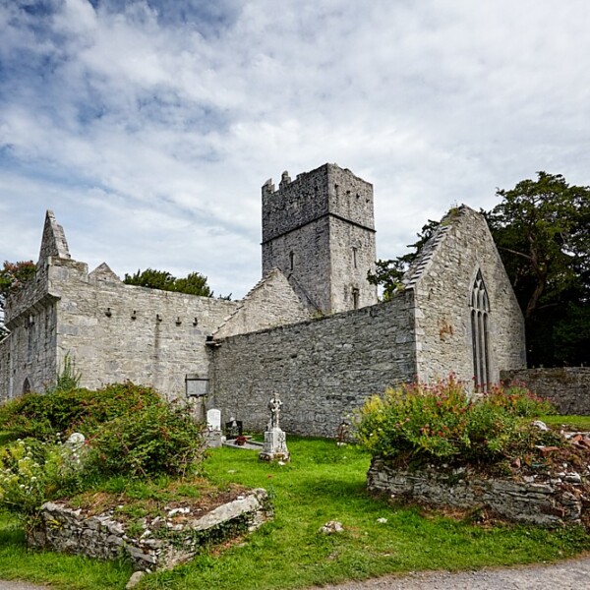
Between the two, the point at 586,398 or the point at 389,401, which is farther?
the point at 586,398

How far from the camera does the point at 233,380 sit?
18.3 meters

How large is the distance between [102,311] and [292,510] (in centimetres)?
1167

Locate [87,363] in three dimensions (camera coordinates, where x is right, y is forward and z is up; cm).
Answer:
(-672, 1617, -221)

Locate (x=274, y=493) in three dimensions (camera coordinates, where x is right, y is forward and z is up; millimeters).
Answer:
(-321, 7965, -3151)

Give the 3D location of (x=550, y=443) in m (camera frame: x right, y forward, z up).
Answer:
(3.61, 7.08, -2.11)

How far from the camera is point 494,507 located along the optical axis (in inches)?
265

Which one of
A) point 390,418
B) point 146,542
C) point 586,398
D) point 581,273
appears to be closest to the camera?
point 146,542

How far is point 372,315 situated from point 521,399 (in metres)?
4.22

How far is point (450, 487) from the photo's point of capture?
7.21 metres

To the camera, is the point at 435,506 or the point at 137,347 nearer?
the point at 435,506

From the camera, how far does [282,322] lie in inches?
842

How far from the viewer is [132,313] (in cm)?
1764

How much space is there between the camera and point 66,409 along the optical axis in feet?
42.1

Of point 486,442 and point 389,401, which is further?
point 389,401

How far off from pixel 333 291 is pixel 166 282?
1594cm

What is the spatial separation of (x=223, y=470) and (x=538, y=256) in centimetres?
1307

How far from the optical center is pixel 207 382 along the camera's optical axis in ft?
63.2

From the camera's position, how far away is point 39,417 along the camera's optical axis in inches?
492

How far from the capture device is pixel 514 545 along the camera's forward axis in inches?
236

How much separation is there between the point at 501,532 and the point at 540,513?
557 mm

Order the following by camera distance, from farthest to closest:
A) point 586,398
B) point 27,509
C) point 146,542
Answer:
point 586,398, point 27,509, point 146,542

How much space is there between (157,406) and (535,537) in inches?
224
